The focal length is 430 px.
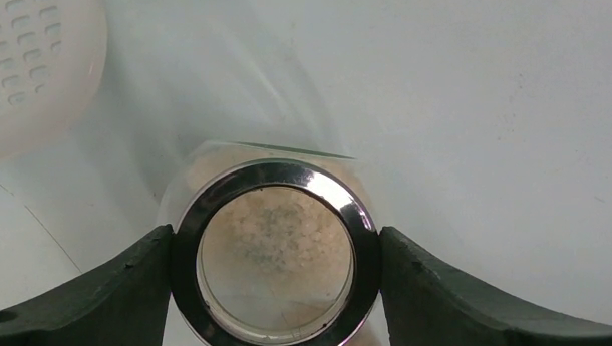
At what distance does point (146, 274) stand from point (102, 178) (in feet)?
0.467

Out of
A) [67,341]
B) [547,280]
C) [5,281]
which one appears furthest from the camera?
[547,280]

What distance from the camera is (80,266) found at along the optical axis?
0.232 metres

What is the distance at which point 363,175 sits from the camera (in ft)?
0.796

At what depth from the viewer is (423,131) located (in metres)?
0.245

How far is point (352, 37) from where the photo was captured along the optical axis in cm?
24.1

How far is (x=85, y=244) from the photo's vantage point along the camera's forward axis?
233 mm

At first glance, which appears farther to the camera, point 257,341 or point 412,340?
point 257,341

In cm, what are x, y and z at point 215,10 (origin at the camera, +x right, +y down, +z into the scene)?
(-5.0, -8.9, 23.6)

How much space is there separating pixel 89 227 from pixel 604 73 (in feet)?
0.987

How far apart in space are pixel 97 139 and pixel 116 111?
1.9 cm

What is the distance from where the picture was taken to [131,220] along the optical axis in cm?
23.4

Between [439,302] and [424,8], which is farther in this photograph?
[424,8]

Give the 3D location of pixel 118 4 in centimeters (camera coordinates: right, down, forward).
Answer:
(-10.2, -9.2, 23.2)

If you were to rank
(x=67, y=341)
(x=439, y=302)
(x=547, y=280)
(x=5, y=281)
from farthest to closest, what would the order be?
(x=547, y=280), (x=5, y=281), (x=439, y=302), (x=67, y=341)

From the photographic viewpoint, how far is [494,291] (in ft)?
0.303

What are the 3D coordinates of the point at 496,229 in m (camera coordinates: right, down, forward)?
(0.107, 0.032, 0.248)

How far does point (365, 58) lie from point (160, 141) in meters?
0.122

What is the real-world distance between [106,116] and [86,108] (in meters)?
0.012

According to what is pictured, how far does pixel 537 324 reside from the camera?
70 mm

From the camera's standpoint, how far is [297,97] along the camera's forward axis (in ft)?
0.786

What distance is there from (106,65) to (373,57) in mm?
147
